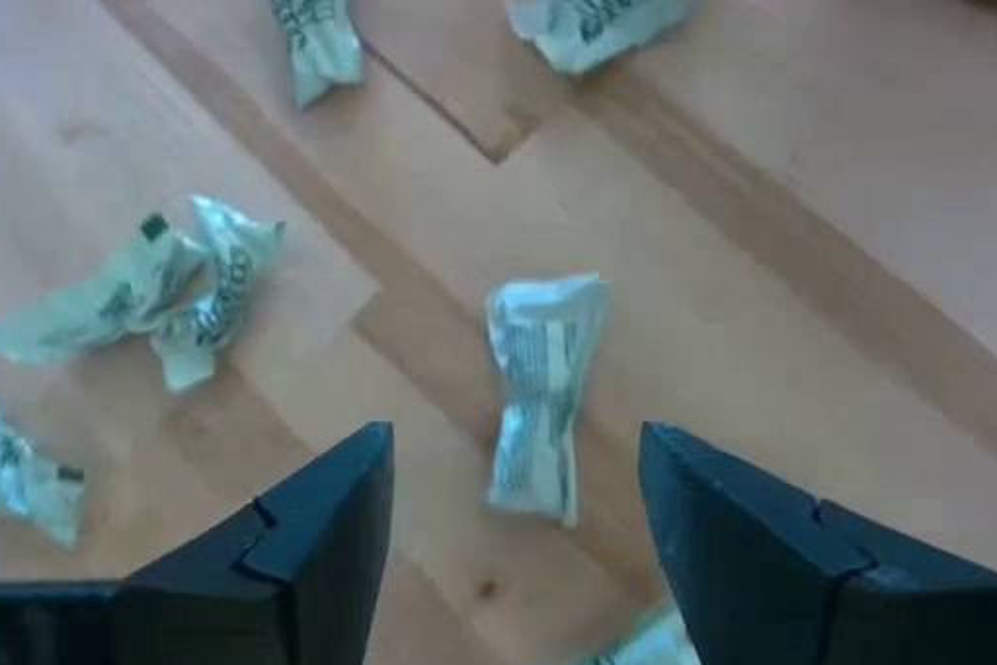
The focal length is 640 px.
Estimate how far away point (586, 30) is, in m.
0.158
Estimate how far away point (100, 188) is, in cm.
18.7
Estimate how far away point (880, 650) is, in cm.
5.6
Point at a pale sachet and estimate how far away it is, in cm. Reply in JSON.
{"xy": [545, 312], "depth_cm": 15.3}
